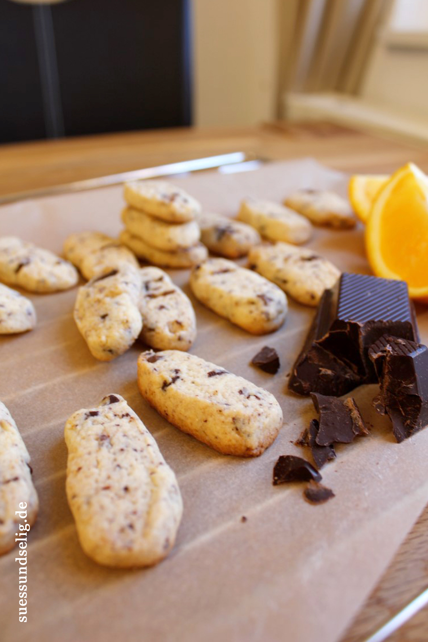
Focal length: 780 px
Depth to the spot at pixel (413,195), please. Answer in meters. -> 0.395 meters
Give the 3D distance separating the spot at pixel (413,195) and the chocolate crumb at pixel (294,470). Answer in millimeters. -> 181 millimeters
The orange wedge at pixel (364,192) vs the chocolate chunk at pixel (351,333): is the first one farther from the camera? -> yes
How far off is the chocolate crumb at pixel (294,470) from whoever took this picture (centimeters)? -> 27.8 centimeters
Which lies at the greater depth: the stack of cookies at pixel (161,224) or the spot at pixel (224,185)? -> the spot at pixel (224,185)
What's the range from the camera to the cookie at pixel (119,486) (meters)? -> 0.259 meters
